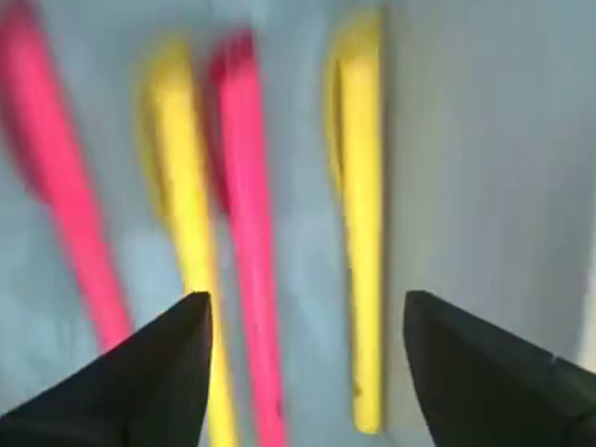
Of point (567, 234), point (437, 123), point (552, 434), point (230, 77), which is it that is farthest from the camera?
point (567, 234)

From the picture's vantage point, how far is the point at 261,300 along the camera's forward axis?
16.5 cm

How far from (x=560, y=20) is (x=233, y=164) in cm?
11.3

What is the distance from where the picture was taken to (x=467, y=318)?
9.2 cm

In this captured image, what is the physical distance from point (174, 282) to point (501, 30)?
0.127 metres

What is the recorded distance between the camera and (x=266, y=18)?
145 mm

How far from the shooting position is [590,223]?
0.196 m

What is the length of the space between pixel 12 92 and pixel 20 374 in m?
0.085

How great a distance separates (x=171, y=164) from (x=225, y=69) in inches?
1.18

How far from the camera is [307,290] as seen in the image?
17.2 centimetres

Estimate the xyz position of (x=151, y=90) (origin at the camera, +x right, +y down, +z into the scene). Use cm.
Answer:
(-4.0, -3.6, 14.1)

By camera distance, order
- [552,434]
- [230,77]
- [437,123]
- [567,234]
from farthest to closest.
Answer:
[567,234], [437,123], [230,77], [552,434]

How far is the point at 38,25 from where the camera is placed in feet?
0.430

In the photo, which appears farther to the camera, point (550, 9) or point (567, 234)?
point (567, 234)

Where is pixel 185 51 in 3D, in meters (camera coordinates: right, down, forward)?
(-0.031, -0.046, 0.142)

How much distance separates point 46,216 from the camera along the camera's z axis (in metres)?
0.145

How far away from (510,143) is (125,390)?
0.153 m

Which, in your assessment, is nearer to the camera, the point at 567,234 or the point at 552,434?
the point at 552,434

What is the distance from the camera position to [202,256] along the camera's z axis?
0.155 meters

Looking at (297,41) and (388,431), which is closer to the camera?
(297,41)

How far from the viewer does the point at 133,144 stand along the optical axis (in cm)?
14.5

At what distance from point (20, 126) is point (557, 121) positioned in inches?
6.53

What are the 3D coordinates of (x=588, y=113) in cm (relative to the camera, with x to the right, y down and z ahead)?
(9.7, -3.7, 18.3)
